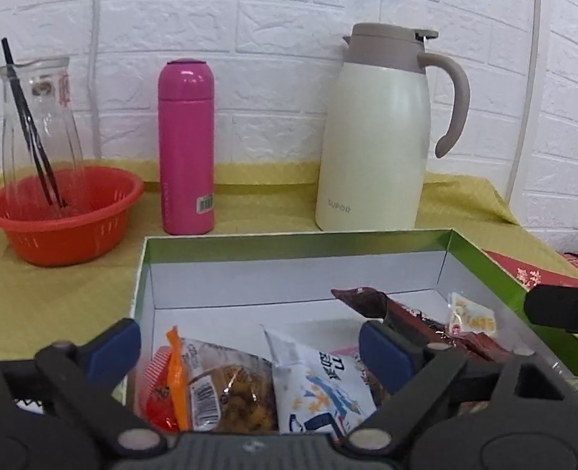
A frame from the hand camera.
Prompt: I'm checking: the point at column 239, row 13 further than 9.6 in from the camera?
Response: yes

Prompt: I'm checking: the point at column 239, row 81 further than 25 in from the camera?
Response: no

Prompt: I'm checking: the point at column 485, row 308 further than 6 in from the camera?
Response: yes

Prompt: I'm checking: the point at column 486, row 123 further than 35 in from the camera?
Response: no

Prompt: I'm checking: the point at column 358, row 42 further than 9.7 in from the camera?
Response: yes

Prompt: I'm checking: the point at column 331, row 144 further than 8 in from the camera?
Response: yes

